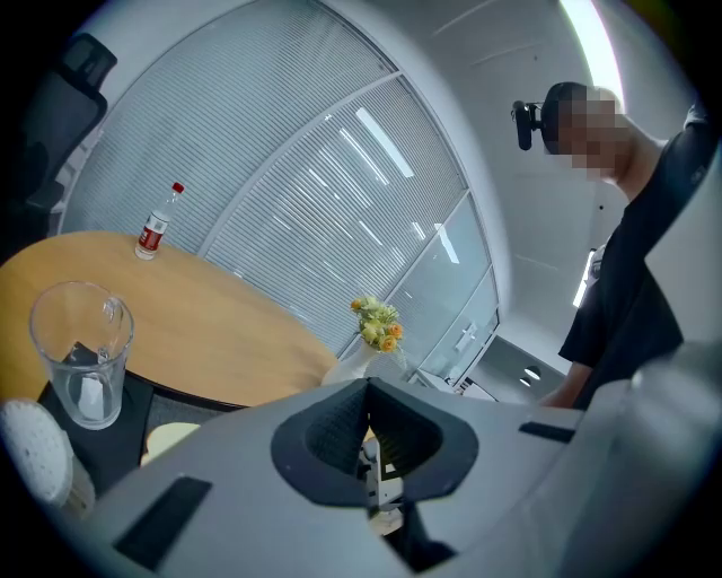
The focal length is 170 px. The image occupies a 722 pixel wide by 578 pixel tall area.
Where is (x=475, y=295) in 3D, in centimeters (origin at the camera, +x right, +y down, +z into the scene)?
(142.1, 6.8, 192.2)

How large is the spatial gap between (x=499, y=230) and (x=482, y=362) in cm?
285.6

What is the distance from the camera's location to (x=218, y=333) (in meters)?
0.35

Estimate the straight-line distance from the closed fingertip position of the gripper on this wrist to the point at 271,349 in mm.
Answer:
477

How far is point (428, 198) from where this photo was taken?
112.0 centimetres

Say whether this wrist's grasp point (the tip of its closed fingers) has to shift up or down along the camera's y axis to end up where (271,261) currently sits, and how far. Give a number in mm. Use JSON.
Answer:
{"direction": "up", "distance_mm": 203}

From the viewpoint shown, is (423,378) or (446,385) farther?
(446,385)

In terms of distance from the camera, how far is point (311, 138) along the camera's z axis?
688mm

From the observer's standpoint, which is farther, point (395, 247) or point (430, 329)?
point (430, 329)

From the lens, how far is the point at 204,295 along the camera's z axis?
418 millimetres

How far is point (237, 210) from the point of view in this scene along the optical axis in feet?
2.19

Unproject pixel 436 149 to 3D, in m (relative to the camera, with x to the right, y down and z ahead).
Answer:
(0.550, -1.057, 1.009)

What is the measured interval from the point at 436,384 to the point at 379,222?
5.633 feet

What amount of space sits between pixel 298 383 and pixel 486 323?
3.11m

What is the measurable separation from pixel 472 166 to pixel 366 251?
1.38 metres

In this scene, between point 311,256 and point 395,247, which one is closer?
point 311,256

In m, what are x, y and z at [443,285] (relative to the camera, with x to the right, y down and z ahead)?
(0.774, -0.046, 1.537)

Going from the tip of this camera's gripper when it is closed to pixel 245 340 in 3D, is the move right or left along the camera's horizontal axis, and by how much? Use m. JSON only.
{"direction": "left", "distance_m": 0.338}

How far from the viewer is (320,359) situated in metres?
0.63

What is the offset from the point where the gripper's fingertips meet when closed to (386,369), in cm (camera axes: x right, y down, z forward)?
(22.6, 74.3, 148.4)

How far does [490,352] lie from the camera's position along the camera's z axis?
10.133 ft

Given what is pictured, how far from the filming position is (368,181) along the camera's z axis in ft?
2.95

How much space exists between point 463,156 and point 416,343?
1845 mm

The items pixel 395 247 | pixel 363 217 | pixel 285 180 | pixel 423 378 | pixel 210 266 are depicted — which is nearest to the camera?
pixel 210 266

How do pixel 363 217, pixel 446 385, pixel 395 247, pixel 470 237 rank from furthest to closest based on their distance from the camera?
1. pixel 446 385
2. pixel 470 237
3. pixel 395 247
4. pixel 363 217

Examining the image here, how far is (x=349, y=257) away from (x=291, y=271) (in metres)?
0.34

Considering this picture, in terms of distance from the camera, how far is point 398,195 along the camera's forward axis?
101.6cm
